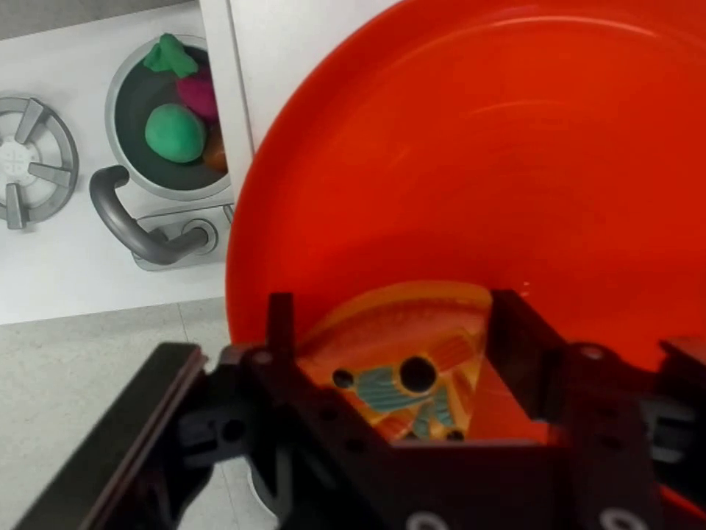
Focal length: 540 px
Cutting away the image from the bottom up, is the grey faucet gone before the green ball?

yes

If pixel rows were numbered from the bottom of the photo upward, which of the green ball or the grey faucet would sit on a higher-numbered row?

the green ball

